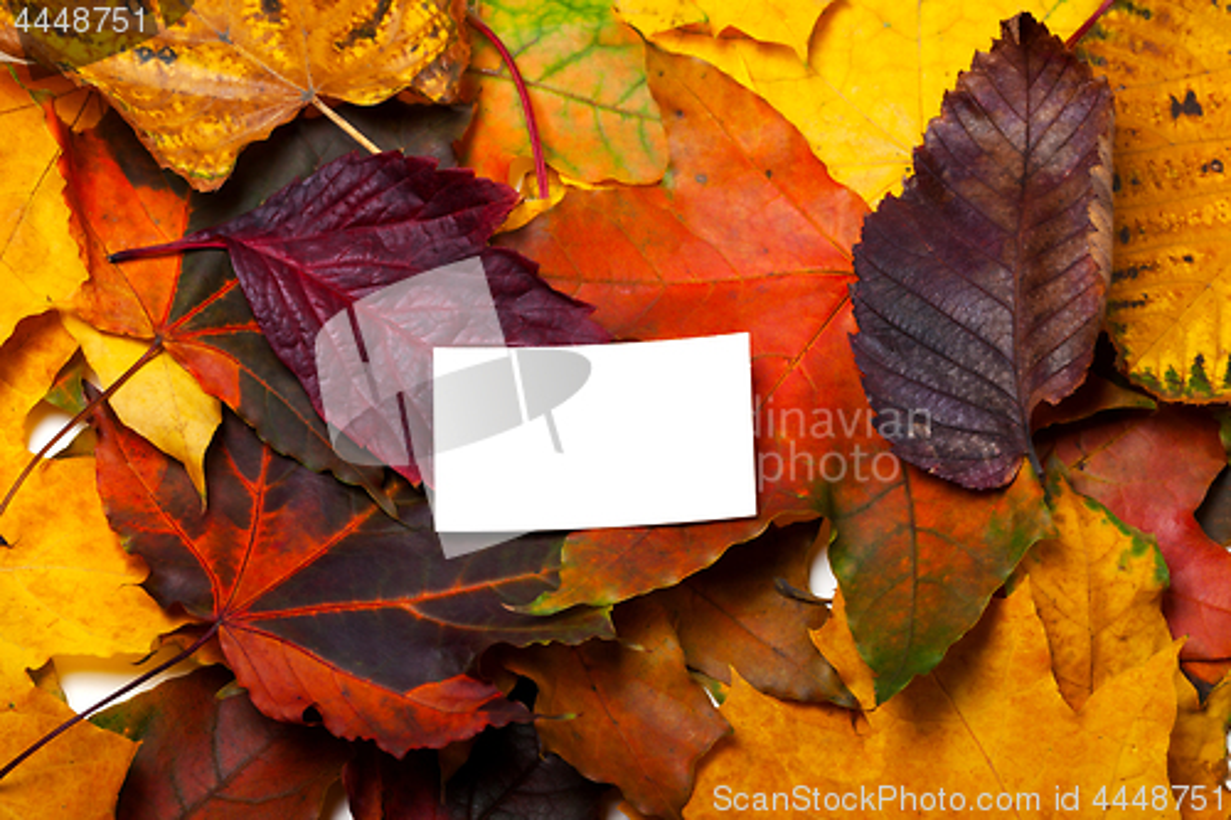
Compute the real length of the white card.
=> 8.8 centimetres
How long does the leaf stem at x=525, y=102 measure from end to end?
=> 5.7 centimetres
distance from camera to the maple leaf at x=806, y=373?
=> 35.6 centimetres
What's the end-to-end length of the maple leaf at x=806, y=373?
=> 18.2 centimetres
